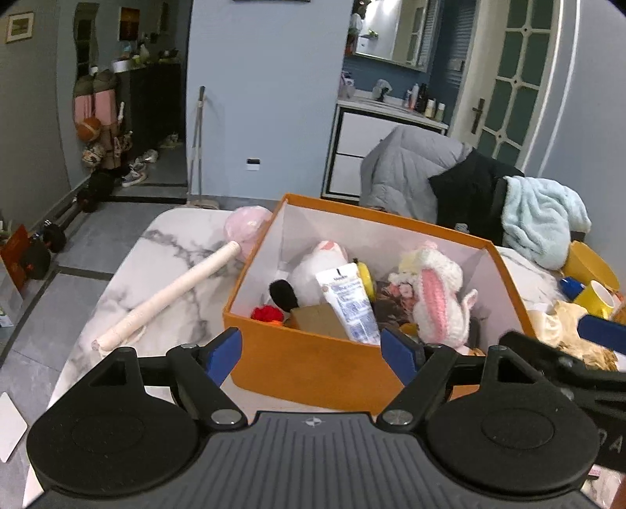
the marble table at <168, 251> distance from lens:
17 inches.
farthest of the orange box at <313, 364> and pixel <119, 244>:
Pixel <119, 244>.
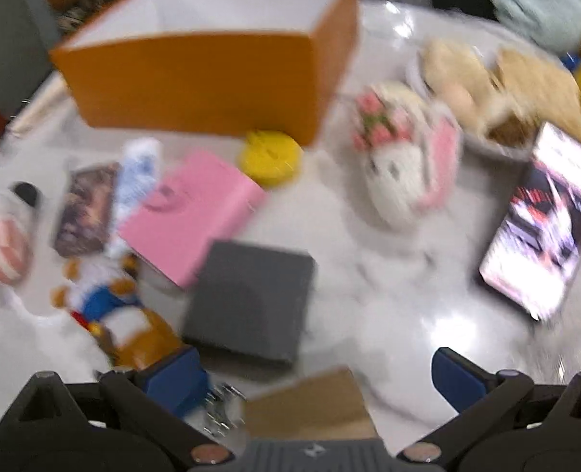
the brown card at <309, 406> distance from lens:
6 inches.
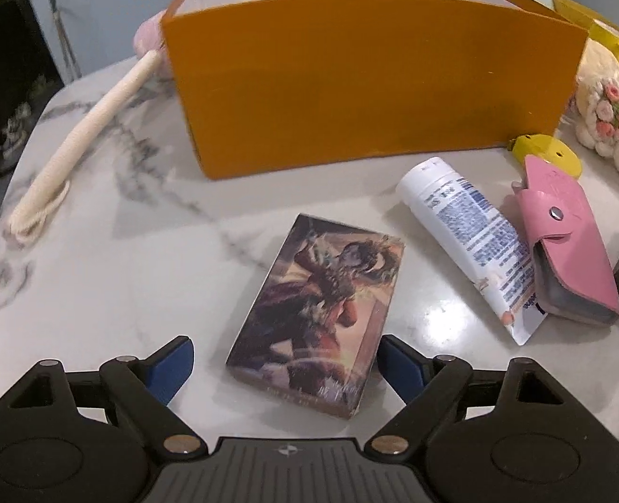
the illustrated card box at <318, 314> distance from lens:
6 inches.
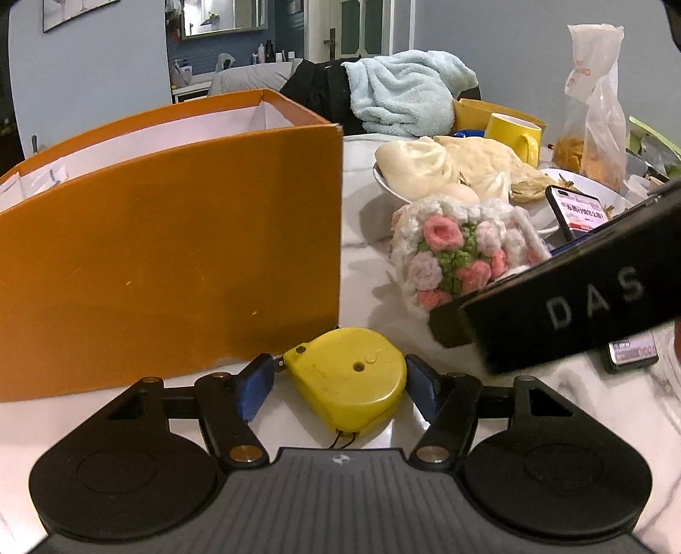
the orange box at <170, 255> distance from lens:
4 inches.
